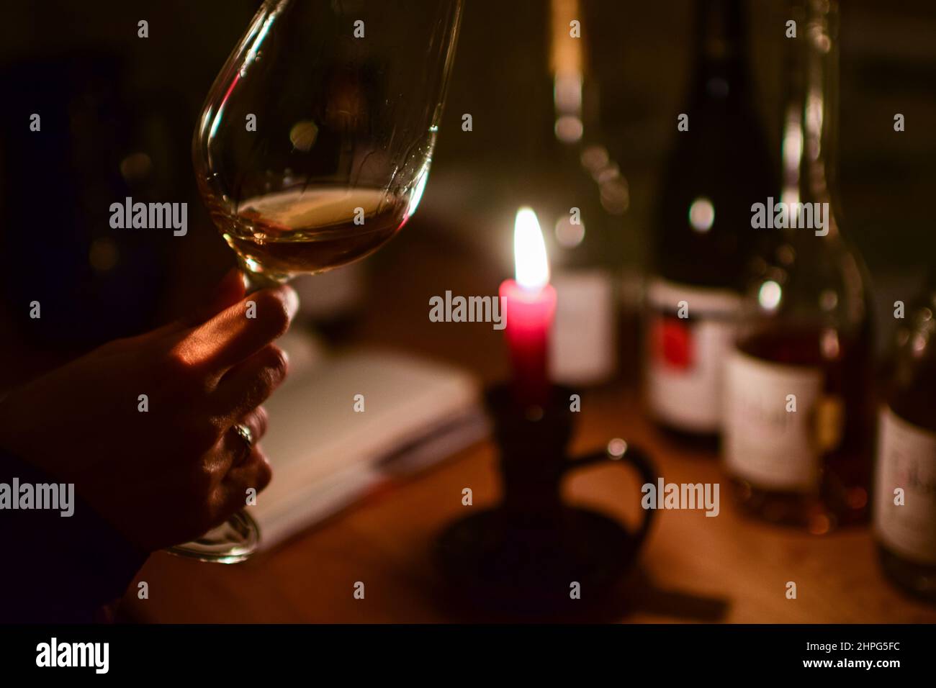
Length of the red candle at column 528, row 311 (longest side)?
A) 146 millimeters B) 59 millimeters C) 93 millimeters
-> C
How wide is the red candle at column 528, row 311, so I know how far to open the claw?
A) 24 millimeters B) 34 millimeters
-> A
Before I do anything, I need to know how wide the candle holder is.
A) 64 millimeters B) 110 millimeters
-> B
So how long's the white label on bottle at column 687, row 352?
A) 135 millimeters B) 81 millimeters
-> B
